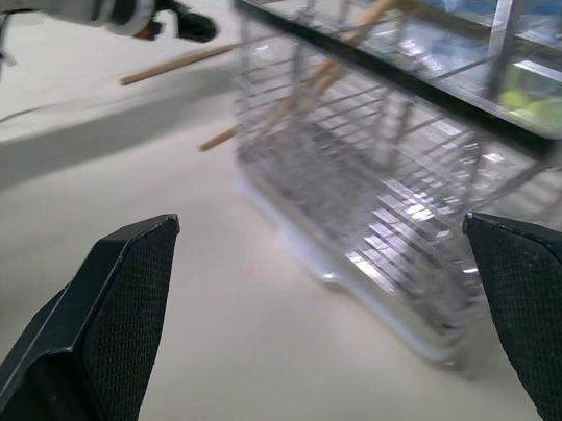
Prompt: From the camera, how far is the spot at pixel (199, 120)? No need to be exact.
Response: 402 mm from the camera.

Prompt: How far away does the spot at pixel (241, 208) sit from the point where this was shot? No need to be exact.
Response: 311 mm.

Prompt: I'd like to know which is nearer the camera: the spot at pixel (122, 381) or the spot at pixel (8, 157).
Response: The spot at pixel (122, 381) is nearer the lens.

